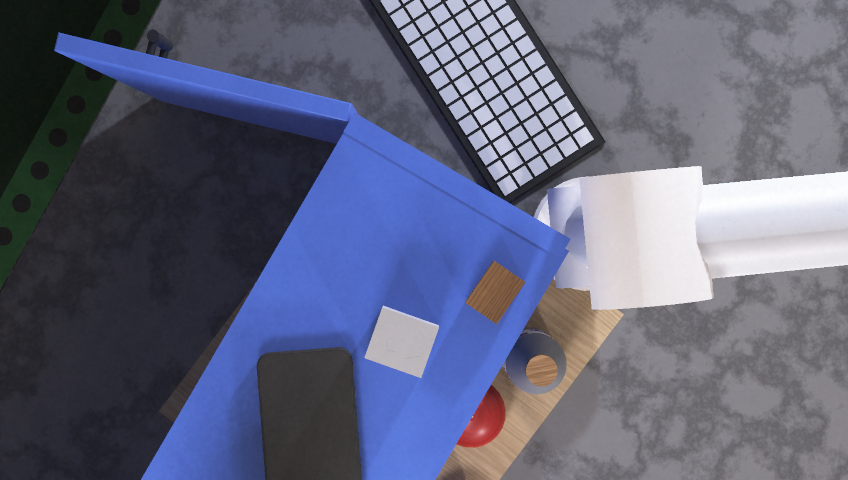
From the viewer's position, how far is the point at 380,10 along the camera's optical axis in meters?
2.173

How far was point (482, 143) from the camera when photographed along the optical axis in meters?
2.171

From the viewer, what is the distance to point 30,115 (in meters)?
2.721

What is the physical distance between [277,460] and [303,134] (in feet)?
2.165

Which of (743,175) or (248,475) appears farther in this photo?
(743,175)

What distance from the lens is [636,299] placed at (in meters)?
1.500

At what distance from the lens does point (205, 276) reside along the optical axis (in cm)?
218.9

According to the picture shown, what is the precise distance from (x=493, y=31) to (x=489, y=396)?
1.258ft

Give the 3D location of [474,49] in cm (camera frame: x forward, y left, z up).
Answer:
(217.3, -5.3, 20.1)

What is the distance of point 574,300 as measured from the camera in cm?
218.8

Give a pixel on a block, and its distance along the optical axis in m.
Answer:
(402, 341), 1.512 m

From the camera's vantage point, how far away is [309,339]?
1.544 meters

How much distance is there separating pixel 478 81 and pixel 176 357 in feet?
1.423

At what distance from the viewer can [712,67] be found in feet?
7.177

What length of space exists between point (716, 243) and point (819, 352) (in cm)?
71.5

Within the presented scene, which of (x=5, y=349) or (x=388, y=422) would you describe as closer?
(x=388, y=422)

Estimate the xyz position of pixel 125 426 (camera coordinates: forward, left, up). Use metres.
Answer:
(2.190, 0.317, -0.198)
